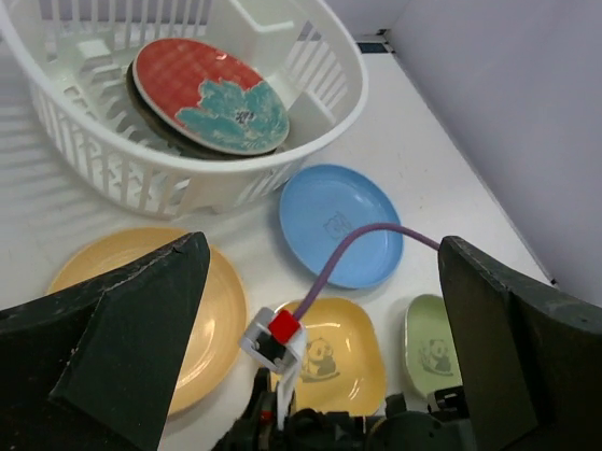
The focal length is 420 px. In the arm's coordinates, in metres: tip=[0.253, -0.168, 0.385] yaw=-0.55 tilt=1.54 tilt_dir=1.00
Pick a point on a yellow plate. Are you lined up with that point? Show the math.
Yellow plate: at (221, 316)
Going straight down, the gripper lands at: (162, 415)
Offset right in the image: about 0.038 m
Offset up in the image: about 0.104 m
Image right, in the arm's axes = (cos(yaw), sin(yaw)) = (cos(-0.55), sin(-0.55)) = (0.853, -0.523)
Image up, in the arm's axes = (-sin(yaw), cos(yaw)) = (0.523, 0.853)
Move = offset right * image right + offset up * image up = 0.038 * (0.853, -0.523) + 0.104 * (0.523, 0.853) = (0.087, 0.069) m
New position = tip + move = (0.253, -0.168) + (0.087, 0.069) = (0.340, -0.099) m
Distance to move = sqrt(0.087^2 + 0.069^2) = 0.111 m
Lined up (within 0.02 m)? 0.111 >= 0.02, so no
